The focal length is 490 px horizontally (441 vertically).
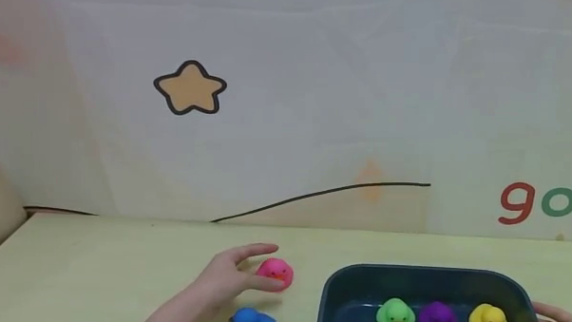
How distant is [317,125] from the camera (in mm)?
702

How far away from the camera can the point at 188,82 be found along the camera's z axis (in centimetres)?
68.1

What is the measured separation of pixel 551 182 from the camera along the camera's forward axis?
2.205 feet

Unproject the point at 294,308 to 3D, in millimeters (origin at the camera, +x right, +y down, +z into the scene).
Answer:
(12, 209, 631)

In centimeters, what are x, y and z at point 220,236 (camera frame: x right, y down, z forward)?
(-9.6, 12.9, 78.8)

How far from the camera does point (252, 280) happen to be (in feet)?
2.001

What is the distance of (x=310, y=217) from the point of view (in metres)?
0.770

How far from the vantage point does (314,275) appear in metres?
0.669

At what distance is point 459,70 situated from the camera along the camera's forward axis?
0.631 metres

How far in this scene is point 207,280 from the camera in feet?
1.905

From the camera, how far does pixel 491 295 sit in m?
0.596
